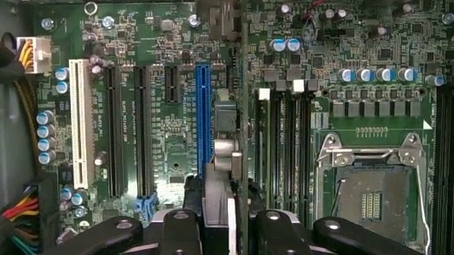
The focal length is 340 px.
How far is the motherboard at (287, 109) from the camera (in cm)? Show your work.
Actual size ≈ 27.4 cm
Opposite edges: (37, 96), (435, 117)
Apparent size = √((435 − 37)² + (117 − 96)²) = 399 px
Depth = focal length × actual size ÷ apparent size = 340 × 27.4 ÷ 399 = 23.3 cm
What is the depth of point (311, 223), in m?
0.233
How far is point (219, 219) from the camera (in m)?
0.111
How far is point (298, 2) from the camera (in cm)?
22.4
